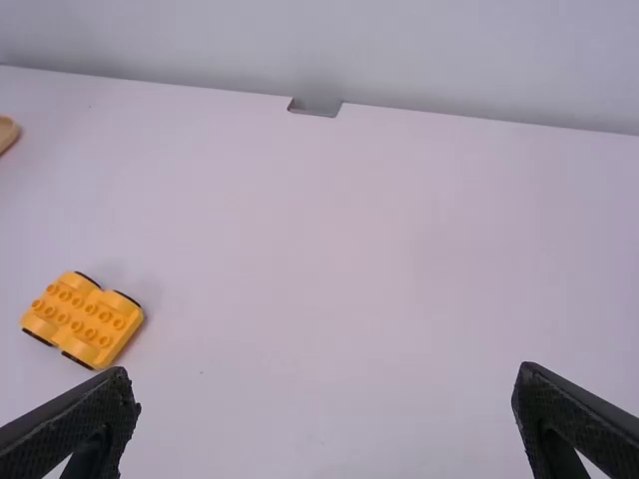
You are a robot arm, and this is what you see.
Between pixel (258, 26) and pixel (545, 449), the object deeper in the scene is pixel (258, 26).
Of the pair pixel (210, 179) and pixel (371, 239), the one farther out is pixel (210, 179).
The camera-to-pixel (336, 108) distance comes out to 0.479 m.
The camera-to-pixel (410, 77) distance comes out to 0.456 m.
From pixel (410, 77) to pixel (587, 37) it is 0.172 m.
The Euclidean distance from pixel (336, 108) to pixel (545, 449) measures 0.450 m.
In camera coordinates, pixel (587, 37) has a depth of 0.371 m.
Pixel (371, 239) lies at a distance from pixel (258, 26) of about 0.298 m.
